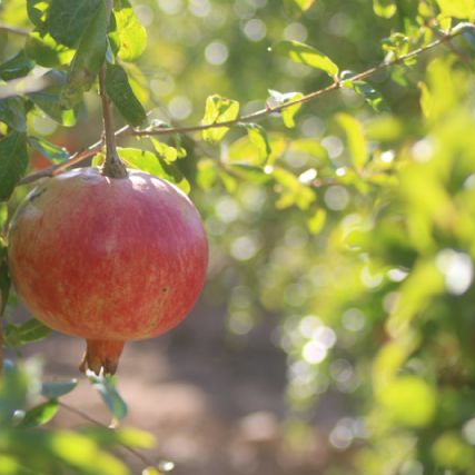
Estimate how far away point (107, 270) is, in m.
1.40
